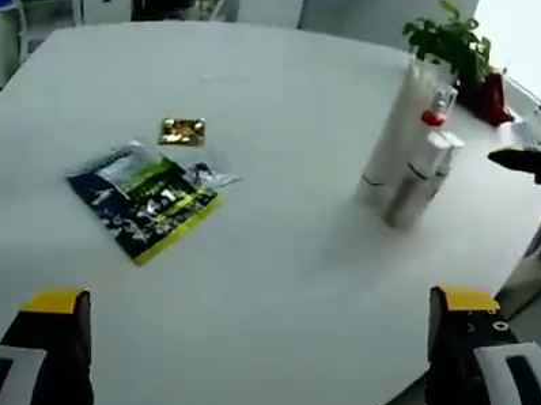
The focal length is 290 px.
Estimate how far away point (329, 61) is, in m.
0.86
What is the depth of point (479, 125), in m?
0.76
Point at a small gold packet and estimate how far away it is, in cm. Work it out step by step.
Position in the image: (176, 131)
Edge pixels: (161, 131), (204, 131)
Span in pixels = 204 - 161 = 43 px
Physical span ~ 6.3 cm
Distance from the camera = focal length * physical span / span in pixels = 290 * 6.3 / 43 = 42.5 cm
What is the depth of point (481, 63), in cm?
73.4
